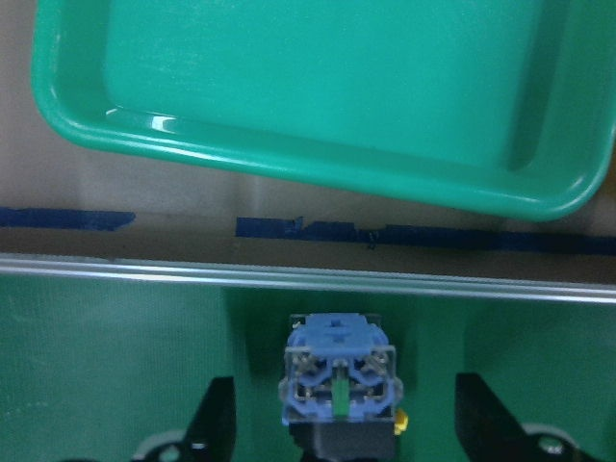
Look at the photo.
Input: In this picture, how far from the camera is point (440, 73)?
Output: approximately 8.3 inches
Input: Find the depth of point (14, 133).
Output: approximately 8.5 inches
Input: Am I right that point (434, 346) is closer to the camera than point (10, 103), or not? True or false?
Output: true
Input: Which has more distance from the camera: point (29, 29) or point (557, 306)?
Output: point (29, 29)
